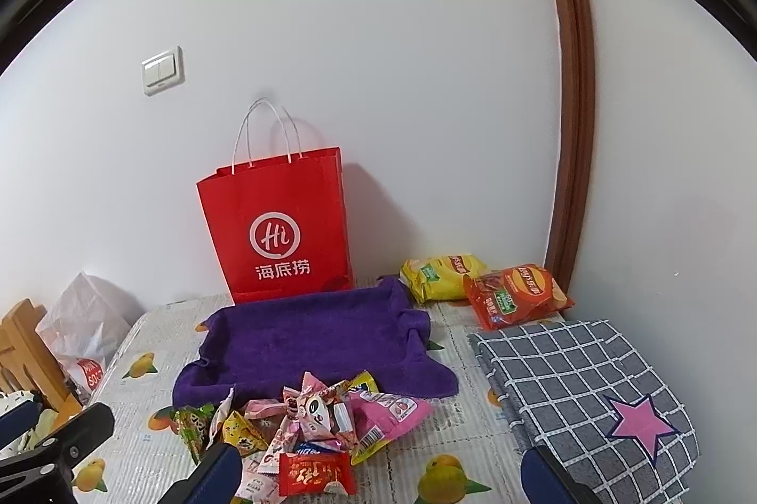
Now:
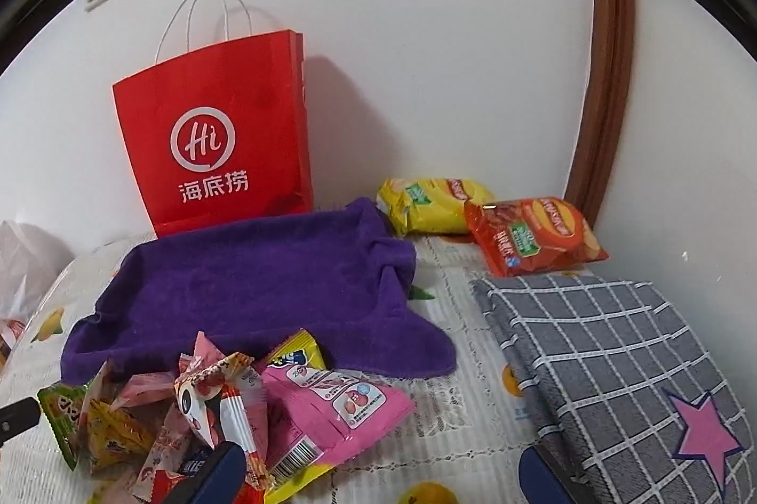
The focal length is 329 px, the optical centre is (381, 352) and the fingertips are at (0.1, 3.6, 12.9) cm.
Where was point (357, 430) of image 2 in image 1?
[402, 422]
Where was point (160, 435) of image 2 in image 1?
[277, 434]
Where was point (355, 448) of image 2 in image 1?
[402, 432]
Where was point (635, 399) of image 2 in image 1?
[578, 402]
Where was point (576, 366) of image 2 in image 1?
[534, 384]
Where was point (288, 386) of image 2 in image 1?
[362, 401]
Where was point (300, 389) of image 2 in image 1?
[369, 402]
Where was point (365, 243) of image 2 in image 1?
[395, 312]
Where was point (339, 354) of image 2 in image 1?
[386, 385]
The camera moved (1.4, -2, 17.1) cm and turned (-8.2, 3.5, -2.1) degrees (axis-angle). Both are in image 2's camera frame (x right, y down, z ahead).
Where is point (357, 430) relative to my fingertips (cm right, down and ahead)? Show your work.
In image 1: (402, 422)
Lens distortion: small
With the camera's turn undone = (402, 422) rotated by (8.2, -3.5, 2.1) degrees = (380, 374)
Parallax in y = 374 - 430 = -56 px
Pixels from centre = 374 - 352 = 22 px
Depth = (focal length × move down - pixels from centre × move ahead) / parallax = (329 × (-2) - 22 × 17.1) / (-56) = (-658 - 376.2) / (-56) = -1034.2 / (-56) = 18.5 cm
Right of the camera = (x - centre x) × depth / focal length = (357 - 381) × 18.5 / 329 = -1.3 cm
Down from the camera = (y - centre y) × depth / focal length = (430 - 352) × 18.5 / 329 = 4.4 cm
From the fingertips = (right, down, depth) - fingertips = (-1.3, 4.4, 18.5) - (0.1, 3.6, 12.9) = (-1.4, 0.8, 5.6) cm
If I closed now, would that point be between the fingertips? no
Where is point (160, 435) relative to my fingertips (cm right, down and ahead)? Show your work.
In image 1: (277, 434)
Lens distortion: too large to triangulate
Depth by eye ≈ 19.0 cm
Right of the camera ≈ -15.7 cm
Down from the camera ≈ 5.9 cm
From the fingertips = (right, down, depth) - fingertips = (-15.7, 5.9, 19.0) - (0.1, 3.6, 12.9) = (-15.8, 2.3, 6.1) cm
If I closed now, would that point be between the fingertips? no
